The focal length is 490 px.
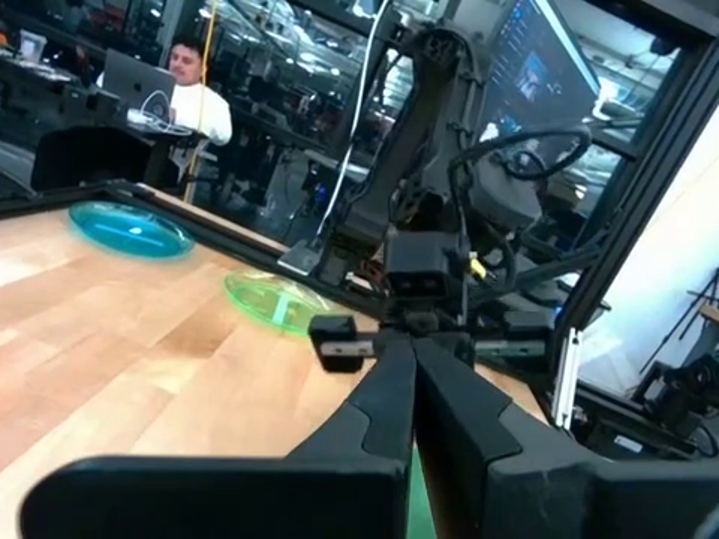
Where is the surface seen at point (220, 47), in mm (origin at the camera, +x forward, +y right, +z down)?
(3333, -950, -1525)

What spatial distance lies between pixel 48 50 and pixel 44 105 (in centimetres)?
50.7

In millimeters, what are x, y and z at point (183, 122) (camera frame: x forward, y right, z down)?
(2242, -811, -680)

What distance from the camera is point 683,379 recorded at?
75.3 cm

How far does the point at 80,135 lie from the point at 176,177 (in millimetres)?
445

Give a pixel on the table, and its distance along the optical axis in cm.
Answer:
(75, 337), 40.4 cm

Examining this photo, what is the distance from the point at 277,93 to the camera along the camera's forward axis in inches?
132.71

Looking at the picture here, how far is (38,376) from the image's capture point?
1.132 ft

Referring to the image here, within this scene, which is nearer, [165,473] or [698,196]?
[165,473]

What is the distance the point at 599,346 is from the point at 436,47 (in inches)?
128.14

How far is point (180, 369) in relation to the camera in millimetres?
424

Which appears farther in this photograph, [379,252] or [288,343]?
[379,252]

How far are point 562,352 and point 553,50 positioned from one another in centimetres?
73.0

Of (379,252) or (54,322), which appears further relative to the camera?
(379,252)

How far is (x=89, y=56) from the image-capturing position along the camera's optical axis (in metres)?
2.168

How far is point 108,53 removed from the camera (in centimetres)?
206.7

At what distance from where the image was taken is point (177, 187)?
8.036ft

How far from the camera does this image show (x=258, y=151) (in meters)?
3.460
